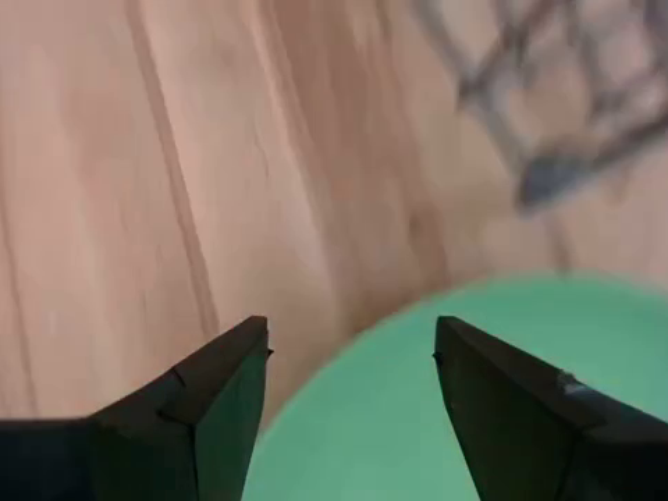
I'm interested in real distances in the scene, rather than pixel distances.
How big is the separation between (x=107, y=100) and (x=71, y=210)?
49mm

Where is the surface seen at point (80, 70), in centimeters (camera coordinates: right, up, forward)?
(-10.9, 7.7, 18.5)

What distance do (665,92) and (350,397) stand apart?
19.8 cm

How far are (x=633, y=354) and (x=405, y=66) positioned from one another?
157mm

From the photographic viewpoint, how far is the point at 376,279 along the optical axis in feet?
0.631

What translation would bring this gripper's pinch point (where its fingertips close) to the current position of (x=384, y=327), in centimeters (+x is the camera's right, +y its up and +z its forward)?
(1.5, -1.2, 7.4)

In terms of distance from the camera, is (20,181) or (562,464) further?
(20,181)

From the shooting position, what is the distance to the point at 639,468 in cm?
5.0

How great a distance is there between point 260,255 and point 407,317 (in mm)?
66

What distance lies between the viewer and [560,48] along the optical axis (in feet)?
0.685

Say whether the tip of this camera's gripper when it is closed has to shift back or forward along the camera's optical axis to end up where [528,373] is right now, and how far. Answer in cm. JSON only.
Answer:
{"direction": "back", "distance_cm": 3.6}

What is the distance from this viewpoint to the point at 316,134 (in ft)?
0.637

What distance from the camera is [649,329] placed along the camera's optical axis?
7.52 inches

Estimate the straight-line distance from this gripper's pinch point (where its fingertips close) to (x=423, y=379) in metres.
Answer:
0.090

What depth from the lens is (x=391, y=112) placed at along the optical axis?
0.198 m

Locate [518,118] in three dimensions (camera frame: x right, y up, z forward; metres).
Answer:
(0.082, 0.059, 0.204)

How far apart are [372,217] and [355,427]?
0.087 meters

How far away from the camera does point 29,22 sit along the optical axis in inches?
7.26

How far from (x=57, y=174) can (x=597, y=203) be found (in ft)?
0.770

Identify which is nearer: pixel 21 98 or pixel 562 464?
pixel 562 464

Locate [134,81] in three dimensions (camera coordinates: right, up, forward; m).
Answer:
(-0.086, 0.072, 0.187)

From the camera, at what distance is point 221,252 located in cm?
18.6

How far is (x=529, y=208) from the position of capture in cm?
20.2

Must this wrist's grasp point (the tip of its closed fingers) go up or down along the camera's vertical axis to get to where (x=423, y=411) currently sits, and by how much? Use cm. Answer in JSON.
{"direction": "down", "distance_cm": 4.7}

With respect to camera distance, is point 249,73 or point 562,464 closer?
point 562,464
